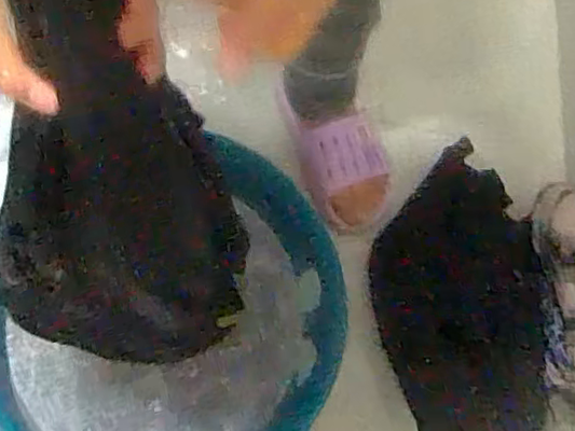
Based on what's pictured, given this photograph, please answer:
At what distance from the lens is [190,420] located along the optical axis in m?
0.708

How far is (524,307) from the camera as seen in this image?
0.782 m

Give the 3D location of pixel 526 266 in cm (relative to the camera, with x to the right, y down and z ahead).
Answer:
(26.4, 5.2, 79.7)

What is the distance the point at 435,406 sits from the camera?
79.3 cm

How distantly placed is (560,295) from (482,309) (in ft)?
0.274

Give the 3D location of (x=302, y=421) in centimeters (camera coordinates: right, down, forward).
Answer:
(1.1, 19.2, 68.0)

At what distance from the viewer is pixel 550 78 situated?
0.984m

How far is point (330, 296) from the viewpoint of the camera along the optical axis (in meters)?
0.710

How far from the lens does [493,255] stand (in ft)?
2.674

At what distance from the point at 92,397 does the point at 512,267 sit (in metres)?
0.478

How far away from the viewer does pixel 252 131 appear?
92.5cm

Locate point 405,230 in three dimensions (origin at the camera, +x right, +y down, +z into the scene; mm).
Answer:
(141, 13, 855)

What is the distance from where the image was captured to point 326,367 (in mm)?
690

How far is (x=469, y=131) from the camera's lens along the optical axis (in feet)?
2.989
